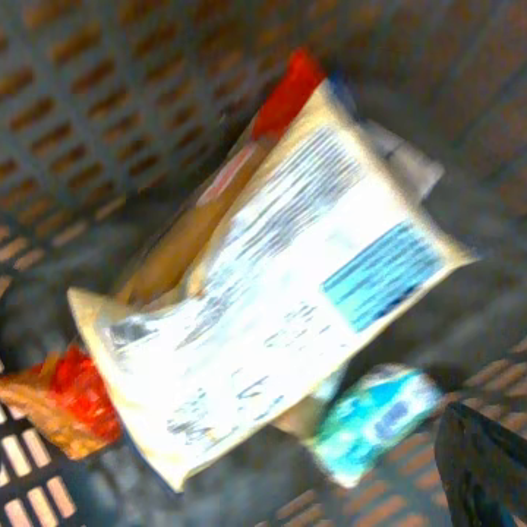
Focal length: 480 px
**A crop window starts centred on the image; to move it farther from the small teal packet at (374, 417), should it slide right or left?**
Left

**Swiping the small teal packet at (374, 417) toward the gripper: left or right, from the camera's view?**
Left

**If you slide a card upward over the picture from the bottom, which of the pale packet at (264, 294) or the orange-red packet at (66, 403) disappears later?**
The pale packet

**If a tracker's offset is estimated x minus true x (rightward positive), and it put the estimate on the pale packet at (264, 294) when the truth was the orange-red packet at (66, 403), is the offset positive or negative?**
Positive

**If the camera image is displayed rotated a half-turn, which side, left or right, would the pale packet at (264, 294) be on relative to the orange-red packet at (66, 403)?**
Left

